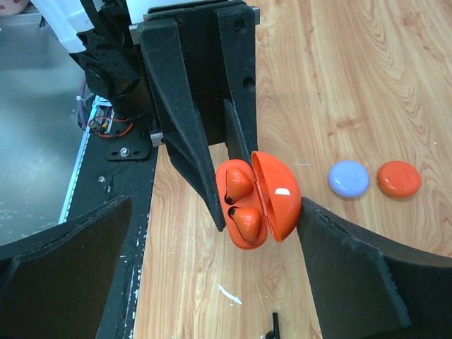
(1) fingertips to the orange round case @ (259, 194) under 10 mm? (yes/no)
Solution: No
